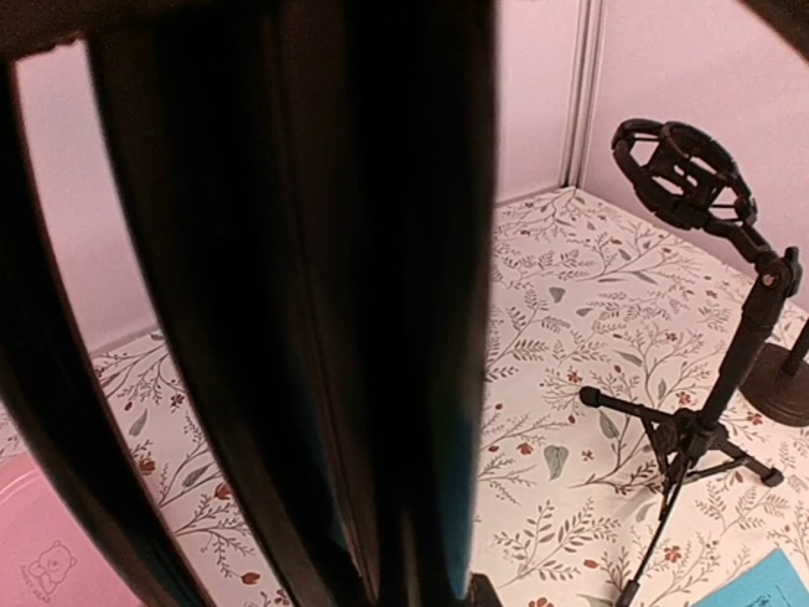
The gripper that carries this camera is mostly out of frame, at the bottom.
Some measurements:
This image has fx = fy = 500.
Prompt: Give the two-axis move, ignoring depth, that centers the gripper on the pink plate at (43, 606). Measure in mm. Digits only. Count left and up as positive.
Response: (+260, -179)

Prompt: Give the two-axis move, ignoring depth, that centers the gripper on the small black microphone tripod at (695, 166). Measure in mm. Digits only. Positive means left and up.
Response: (-147, +73)

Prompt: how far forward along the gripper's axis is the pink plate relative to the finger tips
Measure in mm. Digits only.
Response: 76

